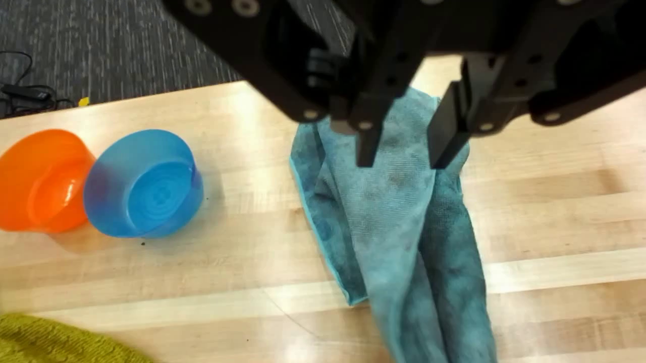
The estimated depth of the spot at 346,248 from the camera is 0.348 m.
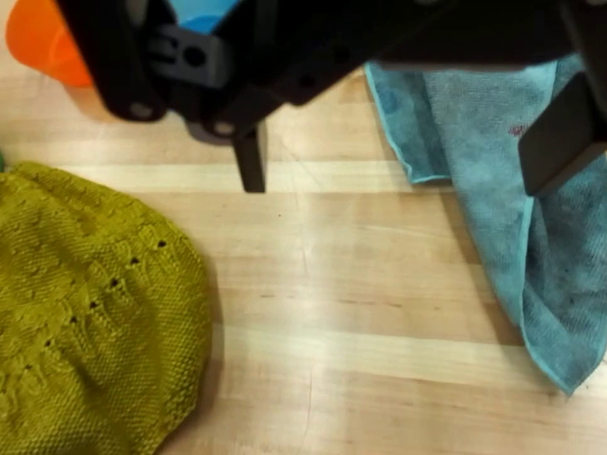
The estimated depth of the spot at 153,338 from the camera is 0.286 m.
